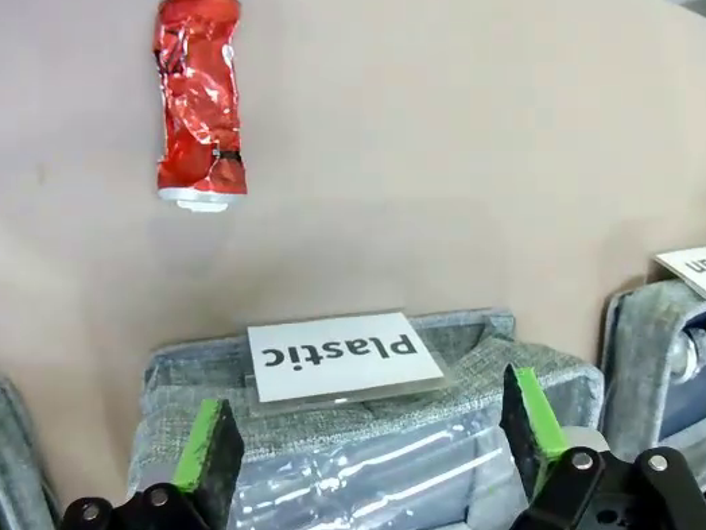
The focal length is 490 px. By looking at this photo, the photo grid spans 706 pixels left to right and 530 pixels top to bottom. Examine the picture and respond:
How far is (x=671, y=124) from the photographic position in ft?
1.345

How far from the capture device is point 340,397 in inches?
10.04

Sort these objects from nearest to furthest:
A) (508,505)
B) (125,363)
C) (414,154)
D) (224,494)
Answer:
(224,494) < (125,363) < (414,154) < (508,505)

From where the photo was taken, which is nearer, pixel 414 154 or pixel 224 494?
pixel 224 494

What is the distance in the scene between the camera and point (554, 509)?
0.082 m

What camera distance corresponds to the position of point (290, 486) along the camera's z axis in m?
0.334

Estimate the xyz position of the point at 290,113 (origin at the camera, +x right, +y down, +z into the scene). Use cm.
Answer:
(-4.0, -9.7, 30.3)

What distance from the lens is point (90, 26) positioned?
0.255 meters

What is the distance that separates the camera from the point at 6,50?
0.784 feet

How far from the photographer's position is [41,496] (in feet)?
0.849

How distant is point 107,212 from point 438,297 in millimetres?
236

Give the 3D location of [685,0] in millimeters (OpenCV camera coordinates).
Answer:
(1142, -901, 1218)

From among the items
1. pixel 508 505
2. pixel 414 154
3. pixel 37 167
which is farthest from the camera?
pixel 508 505

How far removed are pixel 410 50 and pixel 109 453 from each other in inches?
13.96

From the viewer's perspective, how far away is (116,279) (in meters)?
0.285

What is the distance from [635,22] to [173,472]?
51.1 cm

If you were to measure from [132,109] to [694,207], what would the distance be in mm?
531

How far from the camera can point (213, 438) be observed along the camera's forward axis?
0.120 metres

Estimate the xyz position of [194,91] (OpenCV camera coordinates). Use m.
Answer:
(-0.087, -0.096, 0.249)

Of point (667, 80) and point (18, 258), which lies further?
point (667, 80)

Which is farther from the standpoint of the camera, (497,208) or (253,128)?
(497,208)

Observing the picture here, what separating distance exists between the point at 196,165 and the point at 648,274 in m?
0.417

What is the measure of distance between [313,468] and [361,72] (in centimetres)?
28.2
